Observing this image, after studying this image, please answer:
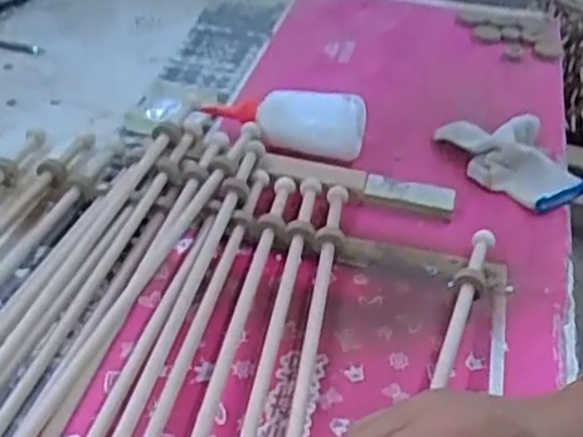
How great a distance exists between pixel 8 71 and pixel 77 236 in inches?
13.90

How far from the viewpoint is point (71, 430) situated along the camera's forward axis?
49.3cm

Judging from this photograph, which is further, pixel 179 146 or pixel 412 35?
pixel 412 35

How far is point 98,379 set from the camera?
52.2cm

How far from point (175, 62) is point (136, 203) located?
0.293 metres

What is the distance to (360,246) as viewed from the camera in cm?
63.2

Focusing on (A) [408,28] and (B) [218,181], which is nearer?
(B) [218,181]

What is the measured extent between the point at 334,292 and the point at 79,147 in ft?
0.950

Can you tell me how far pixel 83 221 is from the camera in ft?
2.025

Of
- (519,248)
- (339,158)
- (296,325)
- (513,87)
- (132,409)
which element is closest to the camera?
(132,409)

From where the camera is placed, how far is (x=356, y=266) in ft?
2.028

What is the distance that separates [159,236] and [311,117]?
0.197 metres

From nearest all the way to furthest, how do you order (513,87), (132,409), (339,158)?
(132,409) → (339,158) → (513,87)

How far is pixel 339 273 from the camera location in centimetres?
60.9

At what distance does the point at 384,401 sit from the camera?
0.522 metres

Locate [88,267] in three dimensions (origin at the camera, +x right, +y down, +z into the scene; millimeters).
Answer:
(-156, 38, 590)

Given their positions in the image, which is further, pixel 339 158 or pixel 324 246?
pixel 339 158

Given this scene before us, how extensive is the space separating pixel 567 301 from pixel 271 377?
9.62 inches

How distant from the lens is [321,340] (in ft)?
1.799

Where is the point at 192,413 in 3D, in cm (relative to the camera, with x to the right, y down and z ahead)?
(-6.7, 13.2, 51.7)

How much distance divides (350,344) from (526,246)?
0.627 ft

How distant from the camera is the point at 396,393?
525mm

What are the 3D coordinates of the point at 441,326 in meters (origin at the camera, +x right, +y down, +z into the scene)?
(0.113, 0.082, 0.569)
